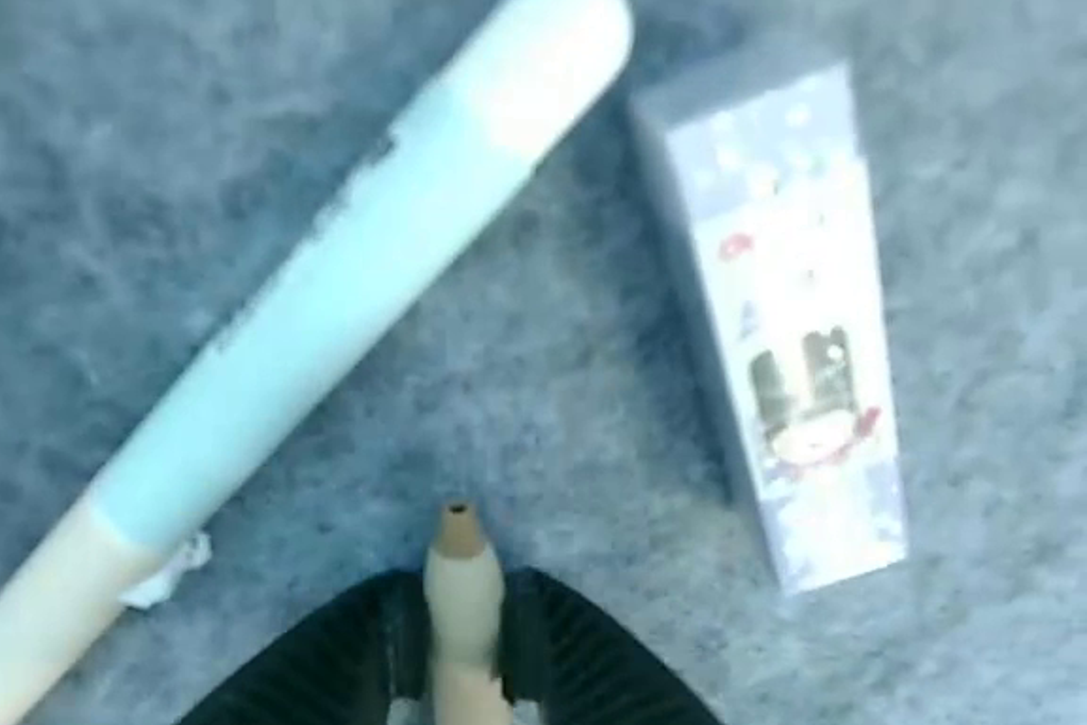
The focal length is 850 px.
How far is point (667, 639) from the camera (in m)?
0.128
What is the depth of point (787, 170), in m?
0.074
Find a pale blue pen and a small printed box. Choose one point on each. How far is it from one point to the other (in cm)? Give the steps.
Pale blue pen: pixel (314, 287), depth ≈ 8.1 cm
Small printed box: pixel (787, 327), depth ≈ 8.2 cm
Gap across the image ≈ 4.5 cm
Depth gap = 8.2 - 8.1 = 0.1 cm
Distance = sqrt(gap across the image^2 + depth gap^2) = sqrt(4.5^2 + 0.1^2) = 4.5 cm
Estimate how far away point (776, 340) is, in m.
0.083
